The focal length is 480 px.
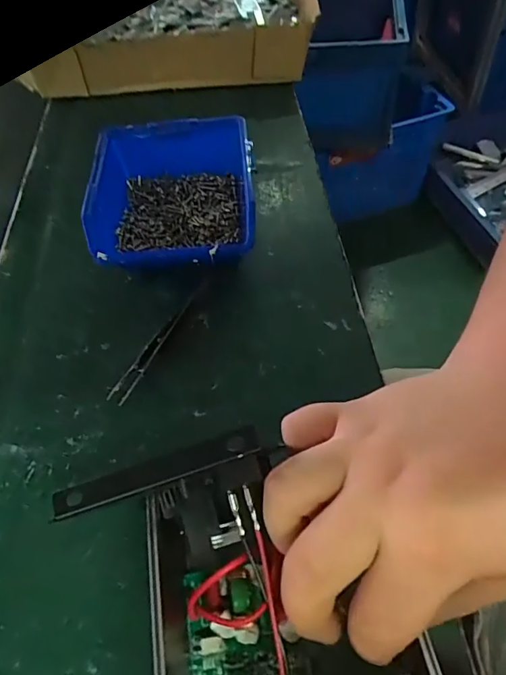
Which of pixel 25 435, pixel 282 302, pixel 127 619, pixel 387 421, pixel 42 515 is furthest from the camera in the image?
pixel 282 302

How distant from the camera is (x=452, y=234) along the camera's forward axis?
1.419m

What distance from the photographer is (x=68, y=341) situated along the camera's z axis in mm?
346

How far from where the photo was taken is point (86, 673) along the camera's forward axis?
0.736 ft

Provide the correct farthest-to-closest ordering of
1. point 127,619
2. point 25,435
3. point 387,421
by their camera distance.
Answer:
1. point 25,435
2. point 127,619
3. point 387,421

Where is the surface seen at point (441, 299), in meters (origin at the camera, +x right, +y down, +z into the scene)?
(0.530, -0.107, 1.350)

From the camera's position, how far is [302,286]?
0.374 metres

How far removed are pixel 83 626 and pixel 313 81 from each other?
1.079 meters

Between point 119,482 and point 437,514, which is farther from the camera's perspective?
point 119,482

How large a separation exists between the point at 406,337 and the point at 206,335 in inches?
40.80

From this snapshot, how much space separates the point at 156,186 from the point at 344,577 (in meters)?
0.349

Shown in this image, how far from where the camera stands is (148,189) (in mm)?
418

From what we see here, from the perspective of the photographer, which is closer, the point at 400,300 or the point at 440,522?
the point at 440,522

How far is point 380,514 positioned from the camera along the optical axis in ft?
0.542

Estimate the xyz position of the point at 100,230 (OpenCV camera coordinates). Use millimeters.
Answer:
(-110, -77, 345)

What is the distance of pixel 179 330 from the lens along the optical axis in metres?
0.343

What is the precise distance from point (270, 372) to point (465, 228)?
4.292ft

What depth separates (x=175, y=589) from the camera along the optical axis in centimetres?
23.5

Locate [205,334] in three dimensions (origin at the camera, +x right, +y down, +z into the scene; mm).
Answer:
(-34, -2, 344)

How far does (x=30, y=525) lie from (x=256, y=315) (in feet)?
0.635

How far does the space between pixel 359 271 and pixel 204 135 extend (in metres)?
1.057

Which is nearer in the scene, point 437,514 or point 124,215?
point 437,514

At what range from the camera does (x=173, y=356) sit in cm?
33.0
